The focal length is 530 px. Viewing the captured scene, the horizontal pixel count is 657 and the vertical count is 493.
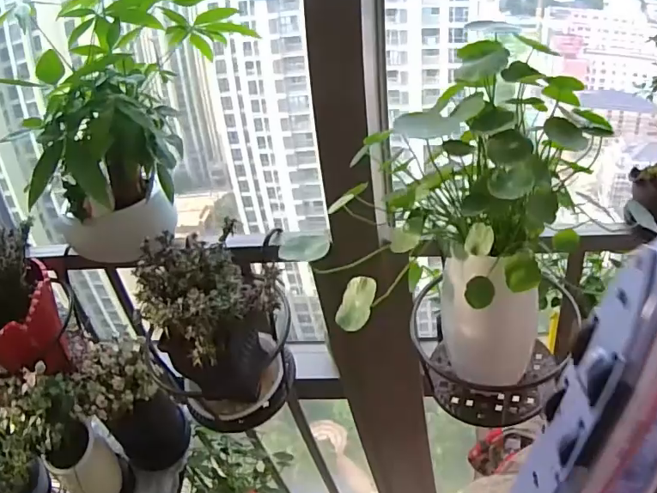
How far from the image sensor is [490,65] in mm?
390

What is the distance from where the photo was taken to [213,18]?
2.039 feet

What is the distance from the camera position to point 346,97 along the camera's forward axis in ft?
1.96

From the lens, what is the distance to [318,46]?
0.57m

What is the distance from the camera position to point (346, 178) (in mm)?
650

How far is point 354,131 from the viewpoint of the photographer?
62.0 cm

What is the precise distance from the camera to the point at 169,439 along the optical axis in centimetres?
81.3
